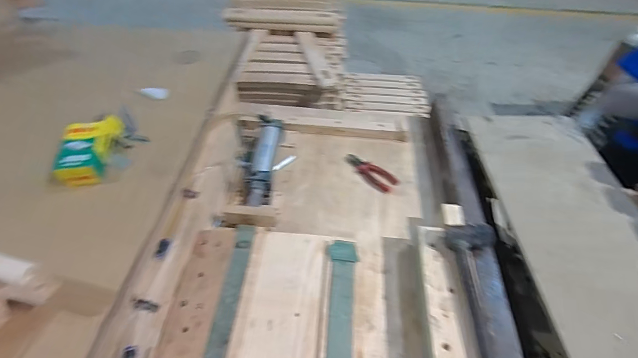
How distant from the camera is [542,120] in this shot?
2.731 ft

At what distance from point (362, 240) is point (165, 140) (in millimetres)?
492

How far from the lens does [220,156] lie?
0.83 meters

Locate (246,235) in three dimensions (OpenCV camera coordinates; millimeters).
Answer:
(-159, 125, 731)

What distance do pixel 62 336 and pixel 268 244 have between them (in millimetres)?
372

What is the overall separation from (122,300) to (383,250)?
1.670 ft

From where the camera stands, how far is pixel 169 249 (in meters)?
0.65

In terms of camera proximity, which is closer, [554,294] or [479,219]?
[554,294]

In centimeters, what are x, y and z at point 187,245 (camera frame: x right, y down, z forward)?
(-26.3, 13.2, 66.1)

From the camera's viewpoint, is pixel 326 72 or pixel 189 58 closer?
pixel 189 58

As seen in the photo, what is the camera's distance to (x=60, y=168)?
1.964 ft

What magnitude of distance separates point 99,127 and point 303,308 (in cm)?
54.8

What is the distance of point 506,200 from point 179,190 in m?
0.67

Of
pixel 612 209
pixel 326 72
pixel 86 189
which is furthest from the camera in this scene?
pixel 326 72

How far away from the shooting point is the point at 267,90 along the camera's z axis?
3.954 feet

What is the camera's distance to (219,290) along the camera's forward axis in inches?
24.39

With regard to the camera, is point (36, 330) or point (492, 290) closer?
point (36, 330)

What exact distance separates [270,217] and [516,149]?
59.1 centimetres

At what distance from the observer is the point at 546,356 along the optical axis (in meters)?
0.57

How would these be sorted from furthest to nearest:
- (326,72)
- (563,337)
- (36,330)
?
(326,72) → (563,337) → (36,330)

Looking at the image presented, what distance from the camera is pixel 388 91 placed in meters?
2.01

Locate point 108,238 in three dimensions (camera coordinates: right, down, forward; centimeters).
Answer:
(-36.7, 10.4, 57.9)

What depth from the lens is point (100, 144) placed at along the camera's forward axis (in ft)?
2.15
